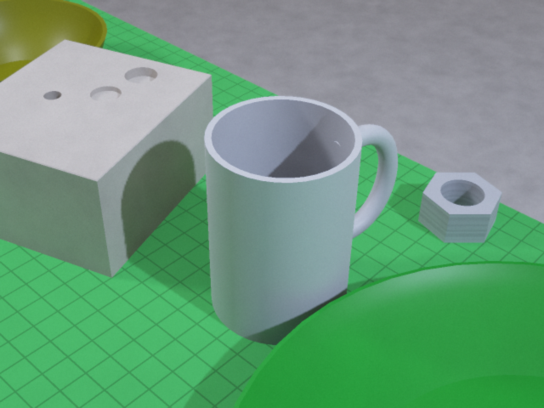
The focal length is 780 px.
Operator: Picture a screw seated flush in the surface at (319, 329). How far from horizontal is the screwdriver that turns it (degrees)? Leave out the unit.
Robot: 52
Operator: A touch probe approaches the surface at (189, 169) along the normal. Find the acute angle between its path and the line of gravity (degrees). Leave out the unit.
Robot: 90
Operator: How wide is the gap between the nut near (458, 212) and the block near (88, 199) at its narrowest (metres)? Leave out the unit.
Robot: 0.13
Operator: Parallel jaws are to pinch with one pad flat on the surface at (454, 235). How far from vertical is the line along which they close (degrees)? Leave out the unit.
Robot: 90
